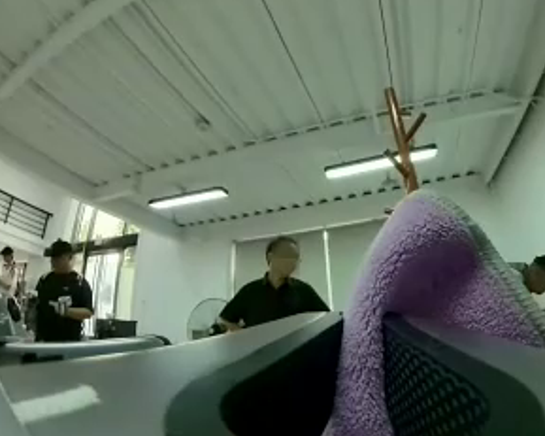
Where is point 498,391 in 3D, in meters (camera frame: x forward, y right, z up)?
(0.054, 0.054, -0.049)

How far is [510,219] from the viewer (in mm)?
2855

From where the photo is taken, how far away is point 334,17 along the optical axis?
156.9 centimetres

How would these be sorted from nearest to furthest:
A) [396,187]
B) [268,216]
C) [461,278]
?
[461,278] < [396,187] < [268,216]

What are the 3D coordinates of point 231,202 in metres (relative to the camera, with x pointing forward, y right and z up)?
(4.530, -0.637, 0.225)

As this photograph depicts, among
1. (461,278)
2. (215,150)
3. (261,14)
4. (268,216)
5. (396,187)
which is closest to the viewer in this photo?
(461,278)

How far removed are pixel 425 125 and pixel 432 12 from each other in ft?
3.595

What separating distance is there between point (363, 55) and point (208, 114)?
58.72 inches

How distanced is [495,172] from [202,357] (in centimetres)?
421.8

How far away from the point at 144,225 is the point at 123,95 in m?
2.742

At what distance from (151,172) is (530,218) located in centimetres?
451.5

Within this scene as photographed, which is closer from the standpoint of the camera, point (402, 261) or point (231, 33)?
point (402, 261)

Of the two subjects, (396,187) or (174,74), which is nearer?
(174,74)

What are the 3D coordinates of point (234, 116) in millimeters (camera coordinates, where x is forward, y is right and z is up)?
(2613, -377, 924)

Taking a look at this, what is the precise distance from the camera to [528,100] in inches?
65.91

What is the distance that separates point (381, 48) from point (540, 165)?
6.405 ft

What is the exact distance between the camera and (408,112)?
2.301 meters

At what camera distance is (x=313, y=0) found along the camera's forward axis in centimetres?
147.7

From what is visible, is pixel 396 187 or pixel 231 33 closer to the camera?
pixel 231 33

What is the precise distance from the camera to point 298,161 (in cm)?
330.6

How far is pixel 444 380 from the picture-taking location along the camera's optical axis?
0.214 ft

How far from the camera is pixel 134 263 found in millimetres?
6054

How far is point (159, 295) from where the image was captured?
5536 millimetres
